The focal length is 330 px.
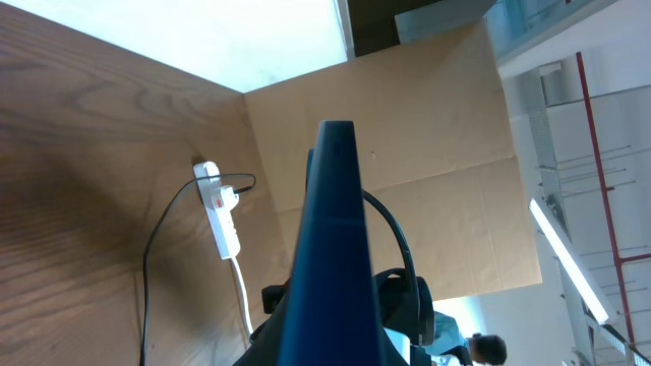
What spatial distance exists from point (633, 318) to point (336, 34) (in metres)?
3.99

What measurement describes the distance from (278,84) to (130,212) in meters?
0.69

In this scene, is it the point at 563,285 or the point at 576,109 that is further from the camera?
the point at 563,285

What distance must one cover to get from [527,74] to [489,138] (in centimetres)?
294.9

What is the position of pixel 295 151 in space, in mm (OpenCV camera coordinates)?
(-106, -101, 1078)

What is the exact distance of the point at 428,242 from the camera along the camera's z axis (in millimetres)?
1056

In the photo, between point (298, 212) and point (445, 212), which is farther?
point (298, 212)

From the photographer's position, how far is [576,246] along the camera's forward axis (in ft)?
10.23

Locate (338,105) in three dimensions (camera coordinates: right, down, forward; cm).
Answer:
(3.2, -24.3, 103.2)

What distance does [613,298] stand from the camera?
3.10m

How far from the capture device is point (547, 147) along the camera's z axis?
126.13 inches

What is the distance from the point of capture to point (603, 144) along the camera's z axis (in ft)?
9.35

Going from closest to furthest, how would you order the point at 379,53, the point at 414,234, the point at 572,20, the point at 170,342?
the point at 170,342, the point at 379,53, the point at 414,234, the point at 572,20

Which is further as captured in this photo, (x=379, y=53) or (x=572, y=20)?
(x=572, y=20)

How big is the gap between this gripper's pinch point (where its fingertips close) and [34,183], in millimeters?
403

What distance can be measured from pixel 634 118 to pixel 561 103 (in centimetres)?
53.6

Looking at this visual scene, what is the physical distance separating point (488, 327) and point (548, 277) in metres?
0.87

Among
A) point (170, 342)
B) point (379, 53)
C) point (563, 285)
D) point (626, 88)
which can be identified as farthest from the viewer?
point (563, 285)

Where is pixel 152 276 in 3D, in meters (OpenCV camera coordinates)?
(-0.259, 0.137, 0.484)

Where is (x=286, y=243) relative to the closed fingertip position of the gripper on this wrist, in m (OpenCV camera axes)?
(-0.141, 0.172, 1.032)

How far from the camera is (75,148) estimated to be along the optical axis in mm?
408

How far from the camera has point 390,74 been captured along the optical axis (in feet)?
3.27

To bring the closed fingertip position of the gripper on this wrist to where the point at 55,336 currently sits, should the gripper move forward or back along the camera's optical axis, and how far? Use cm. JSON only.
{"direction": "forward", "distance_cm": 23.7}

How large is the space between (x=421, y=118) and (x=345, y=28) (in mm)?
381

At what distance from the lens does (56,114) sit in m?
0.39

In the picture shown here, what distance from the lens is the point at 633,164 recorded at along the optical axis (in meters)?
2.83

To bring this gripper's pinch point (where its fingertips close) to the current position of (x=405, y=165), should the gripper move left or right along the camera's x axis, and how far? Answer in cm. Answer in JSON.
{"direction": "right", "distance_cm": 24.2}
